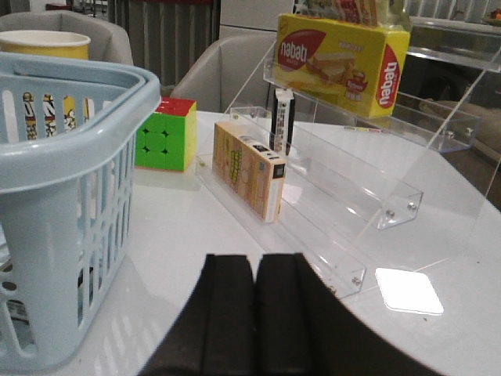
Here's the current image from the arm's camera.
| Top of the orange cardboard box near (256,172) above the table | 9 centimetres |
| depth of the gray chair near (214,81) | 103 centimetres |
